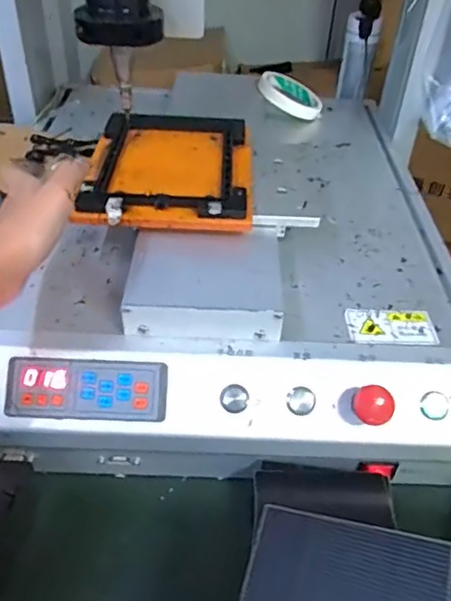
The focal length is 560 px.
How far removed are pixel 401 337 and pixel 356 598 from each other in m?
0.219

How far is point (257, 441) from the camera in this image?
413 mm

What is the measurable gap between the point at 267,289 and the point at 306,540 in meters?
0.203

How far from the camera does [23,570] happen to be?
0.405m

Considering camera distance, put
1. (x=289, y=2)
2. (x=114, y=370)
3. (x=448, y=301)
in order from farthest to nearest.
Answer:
1. (x=289, y=2)
2. (x=448, y=301)
3. (x=114, y=370)

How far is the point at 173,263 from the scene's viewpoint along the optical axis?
1.467 ft

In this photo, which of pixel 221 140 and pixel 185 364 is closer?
pixel 185 364

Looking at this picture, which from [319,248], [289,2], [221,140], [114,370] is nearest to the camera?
[114,370]

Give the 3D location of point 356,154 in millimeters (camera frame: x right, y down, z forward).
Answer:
(162, -179, 687)

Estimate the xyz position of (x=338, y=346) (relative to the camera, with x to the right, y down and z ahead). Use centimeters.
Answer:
(8.7, 3.6, 42.8)

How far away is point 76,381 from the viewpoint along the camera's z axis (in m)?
0.411

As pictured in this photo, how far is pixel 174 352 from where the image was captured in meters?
0.419

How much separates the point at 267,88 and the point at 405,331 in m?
0.448

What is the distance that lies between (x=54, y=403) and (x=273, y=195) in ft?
0.874

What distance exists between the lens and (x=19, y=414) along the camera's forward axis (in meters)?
0.405

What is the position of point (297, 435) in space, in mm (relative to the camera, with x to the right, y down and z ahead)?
(53, 100, 409)

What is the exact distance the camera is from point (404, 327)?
449 millimetres

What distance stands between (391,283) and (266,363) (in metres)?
0.152

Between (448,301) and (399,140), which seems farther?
(399,140)

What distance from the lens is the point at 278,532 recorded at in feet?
0.990

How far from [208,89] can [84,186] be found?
1.029 ft

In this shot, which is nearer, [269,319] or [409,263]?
[269,319]

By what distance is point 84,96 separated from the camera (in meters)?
0.778
